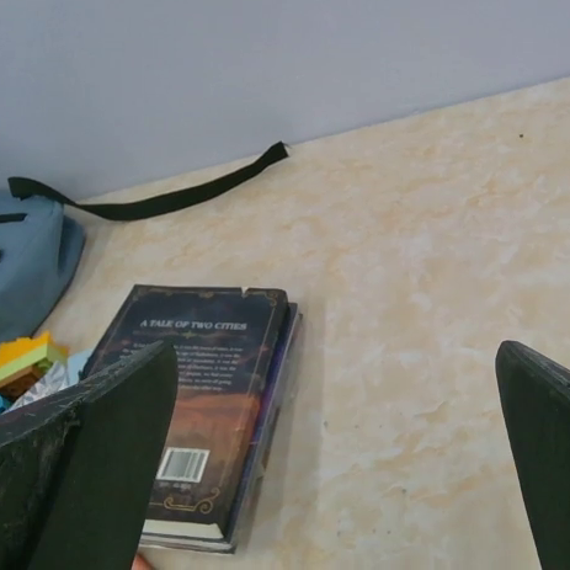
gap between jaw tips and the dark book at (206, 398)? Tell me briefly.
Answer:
Around 274 millimeters, I'd say.
